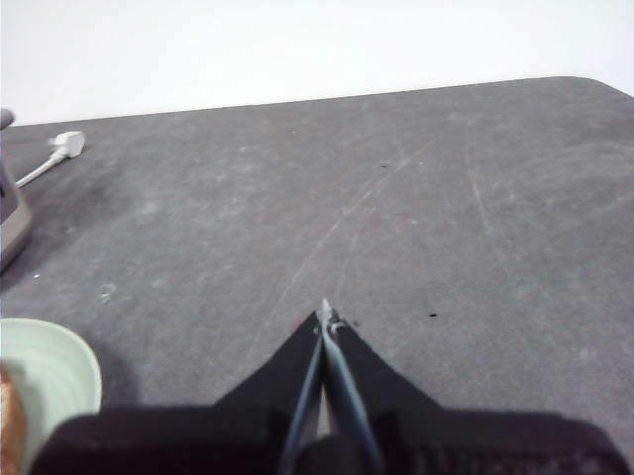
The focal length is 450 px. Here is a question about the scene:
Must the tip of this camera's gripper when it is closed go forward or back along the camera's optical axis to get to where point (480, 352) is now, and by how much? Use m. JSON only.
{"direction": "forward", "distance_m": 0.136}

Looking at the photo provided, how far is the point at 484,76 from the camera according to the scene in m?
0.72

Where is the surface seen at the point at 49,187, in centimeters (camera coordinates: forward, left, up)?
(52.7, 32.4, 5.7)

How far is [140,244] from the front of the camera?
1.330 feet

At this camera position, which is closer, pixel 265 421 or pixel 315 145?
pixel 265 421

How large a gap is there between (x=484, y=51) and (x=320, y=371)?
0.71 meters

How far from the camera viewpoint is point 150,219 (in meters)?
0.44

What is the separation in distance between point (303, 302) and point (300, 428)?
0.766 ft

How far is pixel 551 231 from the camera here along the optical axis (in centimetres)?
36.8

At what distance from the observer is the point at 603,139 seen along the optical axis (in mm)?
507

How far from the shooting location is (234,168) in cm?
53.0

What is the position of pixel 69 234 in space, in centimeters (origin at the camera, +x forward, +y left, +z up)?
(43.1, 24.5, 0.2)

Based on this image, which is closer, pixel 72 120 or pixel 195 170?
pixel 195 170

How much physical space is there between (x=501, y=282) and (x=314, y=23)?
20.57 inches

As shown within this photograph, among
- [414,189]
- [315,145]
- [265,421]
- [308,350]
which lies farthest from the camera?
[315,145]

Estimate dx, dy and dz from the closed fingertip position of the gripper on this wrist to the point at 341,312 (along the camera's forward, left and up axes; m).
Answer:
(0.175, -0.011, -0.027)

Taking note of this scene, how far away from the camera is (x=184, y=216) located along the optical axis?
1.457ft

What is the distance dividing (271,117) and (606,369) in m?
0.56

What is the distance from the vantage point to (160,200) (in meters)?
0.48

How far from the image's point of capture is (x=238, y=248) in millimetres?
386

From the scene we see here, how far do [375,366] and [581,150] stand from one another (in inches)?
19.27

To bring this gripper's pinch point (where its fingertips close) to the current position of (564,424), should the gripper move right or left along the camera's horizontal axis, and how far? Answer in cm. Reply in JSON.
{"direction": "right", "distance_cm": 3.0}

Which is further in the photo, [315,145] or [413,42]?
[413,42]

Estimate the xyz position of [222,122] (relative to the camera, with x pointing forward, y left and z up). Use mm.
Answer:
(681, 156, 174)

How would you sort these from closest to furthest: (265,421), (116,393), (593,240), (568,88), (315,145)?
1. (265,421)
2. (116,393)
3. (593,240)
4. (315,145)
5. (568,88)

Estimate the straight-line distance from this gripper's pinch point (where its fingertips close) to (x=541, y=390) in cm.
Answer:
17.2

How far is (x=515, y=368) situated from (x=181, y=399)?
0.636ft
